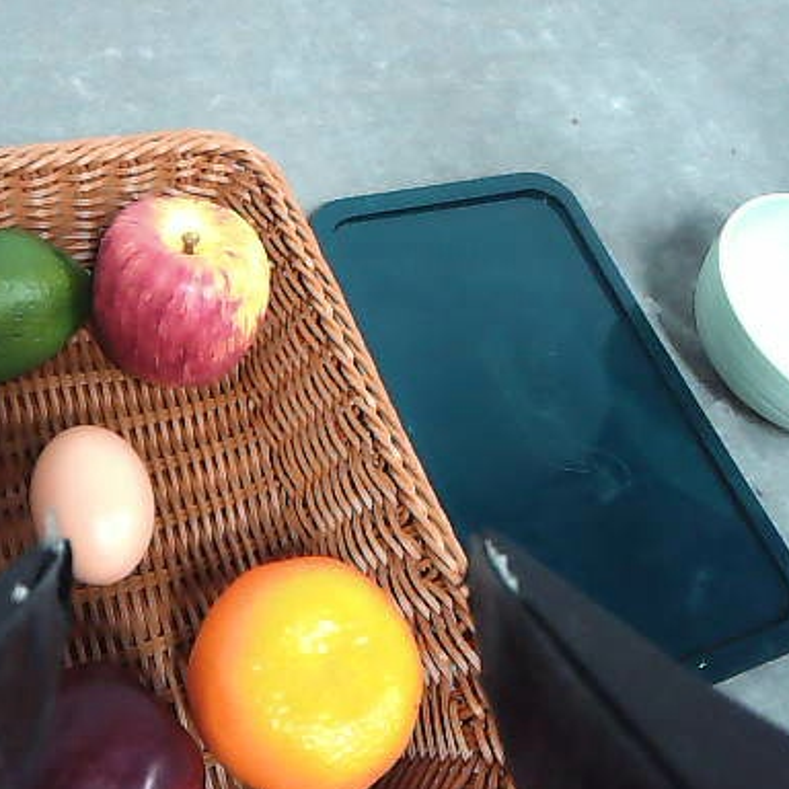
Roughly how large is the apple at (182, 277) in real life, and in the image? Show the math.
Real span ≈ 7.5 cm
Endpoints: (174, 385), (188, 198)
Apparent span = √((188 − 174)² + (385 − 198)²) = 188 px
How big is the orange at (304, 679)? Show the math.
Real span ≈ 7.5 cm
Endpoints: (221, 596), (391, 766)
Apparent span = √((391 − 221)² + (766 − 596)²) = 240 px
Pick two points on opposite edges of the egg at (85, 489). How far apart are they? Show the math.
Real span ≈ 5.3 cm
Endpoints: (49, 444), (141, 558)
Apparent span = √((141 − 49)² + (558 − 444)²) = 146 px
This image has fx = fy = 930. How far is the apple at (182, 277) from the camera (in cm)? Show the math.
Distance from the camera = focal length × real span / apparent span = 930 × 7.5 / 188 = 37.1 cm
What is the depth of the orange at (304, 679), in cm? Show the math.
Distance from the camera = focal length × real span / apparent span = 930 × 7.5 / 240 = 29.1 cm
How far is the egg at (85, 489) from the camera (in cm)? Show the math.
Distance from the camera = focal length × real span / apparent span = 930 × 5.3 / 146 = 33.8 cm
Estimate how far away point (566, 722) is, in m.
0.093
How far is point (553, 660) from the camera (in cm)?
9.5
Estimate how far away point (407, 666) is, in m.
0.305
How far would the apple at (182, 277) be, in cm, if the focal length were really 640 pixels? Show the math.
Distance from the camera = focal length × real span / apparent span = 640 × 7.5 / 188 = 25.5 cm
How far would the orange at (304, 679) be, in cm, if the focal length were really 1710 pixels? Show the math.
Distance from the camera = focal length × real span / apparent span = 1710 × 7.5 / 240 = 53.4 cm
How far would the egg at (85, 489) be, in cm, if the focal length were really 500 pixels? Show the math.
Distance from the camera = focal length × real span / apparent span = 500 × 5.3 / 146 = 18.2 cm
